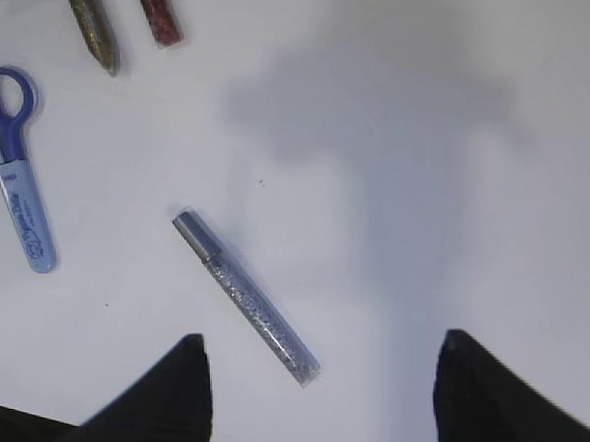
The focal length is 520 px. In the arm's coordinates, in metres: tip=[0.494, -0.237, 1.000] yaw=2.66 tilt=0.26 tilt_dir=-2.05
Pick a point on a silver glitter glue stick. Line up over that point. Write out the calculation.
Silver glitter glue stick: pixel (248, 299)
Spot straight below the gripper: (314, 222)
Gap right in the picture ≈ -0.040 m
Gap up in the picture ≈ -0.045 m
Picture right, in the arm's axes = (cos(yaw), sin(yaw)) = (cos(2.66), sin(2.66)) = (-0.886, 0.463)
Picture up, in the arm's axes = (-sin(yaw), cos(yaw)) = (-0.463, -0.886)
Move = gap right × picture right + gap up × picture up = -0.040 × (-0.886, 0.463) + (-0.045) × (-0.463, -0.886) = (0.056, 0.021) m
Goal = tip + move = (0.494, -0.237) + (0.056, 0.021) = (0.550, -0.216) m
Distance to move = √(0.056² + 0.021²) = 0.060 m
Lined up already (within 0.02 m)? 0.060 ≥ 0.02, so no
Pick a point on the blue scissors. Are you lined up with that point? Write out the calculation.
Blue scissors: pixel (0, 131)
Spot straight below the gripper: (314, 222)
Gap right in the picture ≈ -0.183 m
Gap up in the picture ≈ 0.055 m
Picture right, in the arm's axes = (cos(yaw), sin(yaw)) = (cos(2.66), sin(2.66)) = (-0.886, 0.463)
Picture up, in the arm's axes = (-sin(yaw), cos(yaw)) = (-0.463, -0.886)
Move = gap right × picture right + gap up × picture up = -0.183 × (-0.886, 0.463) + 0.055 × (-0.463, -0.886) = (0.137, -0.133) m
Goal = tip + move = (0.494, -0.237) + (0.137, -0.133) = (0.631, -0.370) m
Distance to move = √(0.137² + (-0.133)²) = 0.191 m
Lined up (within 0.02 m)? 0.191 ≥ 0.02, so no
